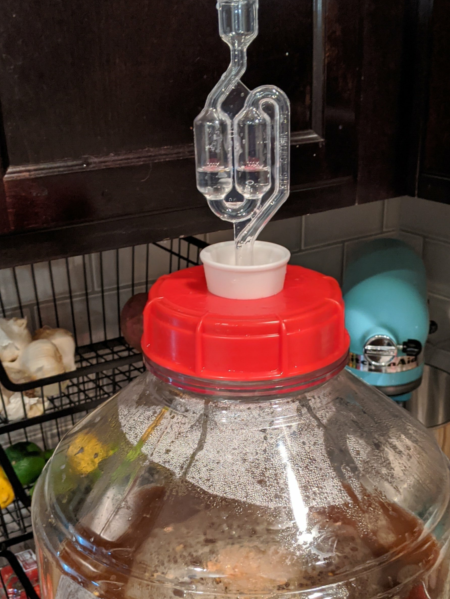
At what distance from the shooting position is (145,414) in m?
0.57

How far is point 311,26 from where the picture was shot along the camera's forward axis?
0.74 meters

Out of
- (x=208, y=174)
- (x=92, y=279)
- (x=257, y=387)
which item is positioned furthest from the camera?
(x=92, y=279)

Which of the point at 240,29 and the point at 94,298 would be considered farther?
the point at 94,298

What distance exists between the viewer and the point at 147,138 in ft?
2.21

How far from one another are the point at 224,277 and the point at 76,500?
210mm

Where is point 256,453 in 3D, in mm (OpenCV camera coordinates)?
(22, 109, 516)

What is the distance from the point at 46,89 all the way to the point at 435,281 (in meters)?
0.85

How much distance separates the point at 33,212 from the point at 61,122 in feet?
0.25

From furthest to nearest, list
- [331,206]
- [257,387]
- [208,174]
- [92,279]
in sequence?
[92,279], [331,206], [208,174], [257,387]

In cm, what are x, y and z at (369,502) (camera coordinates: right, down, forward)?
(10, 15, 52)

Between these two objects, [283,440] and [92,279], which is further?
[92,279]

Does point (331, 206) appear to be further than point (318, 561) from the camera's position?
Yes

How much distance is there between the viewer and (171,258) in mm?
1074

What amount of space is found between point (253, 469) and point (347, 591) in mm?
104

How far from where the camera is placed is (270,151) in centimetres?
56

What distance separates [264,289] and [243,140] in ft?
0.39

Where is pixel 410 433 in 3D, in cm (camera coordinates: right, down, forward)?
(15, 11, 61)

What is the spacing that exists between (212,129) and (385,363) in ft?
1.73

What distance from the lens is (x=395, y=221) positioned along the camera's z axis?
1.33m

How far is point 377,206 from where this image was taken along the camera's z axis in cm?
130

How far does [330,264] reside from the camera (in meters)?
1.28

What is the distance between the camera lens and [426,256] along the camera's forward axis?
1289mm
